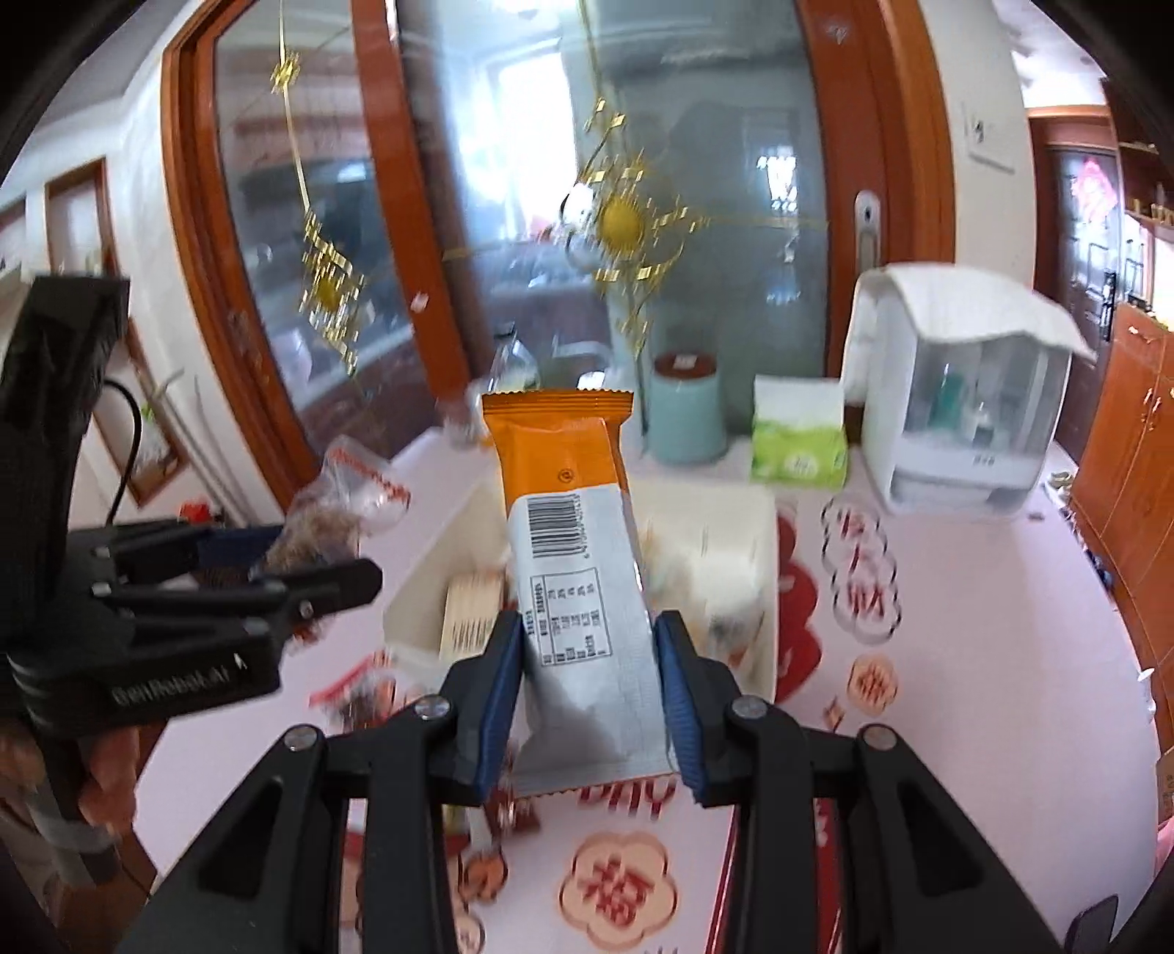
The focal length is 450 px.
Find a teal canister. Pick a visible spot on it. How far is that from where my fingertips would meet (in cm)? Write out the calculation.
Where the fingertips would meet: pixel (592, 628), depth ≈ 12.9 cm
Teal canister: pixel (687, 428), depth ≈ 57.7 cm
Forward = object depth - fingertip depth = 57.7 - 12.9 = 44.8 cm
Right of the fingertips ≈ 12.9 cm
Down from the fingertips ≈ -13.7 cm
Distance = √(forward² + right² + down²) = √(44.8² + 12.9² + (-13.7)²) = 48.6 cm
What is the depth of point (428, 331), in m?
0.70
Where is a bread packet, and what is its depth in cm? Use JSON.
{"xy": [593, 677], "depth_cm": 10.3}
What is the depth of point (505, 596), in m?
0.42
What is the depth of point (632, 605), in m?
0.11
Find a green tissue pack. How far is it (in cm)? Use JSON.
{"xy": [800, 442], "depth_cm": 51.4}
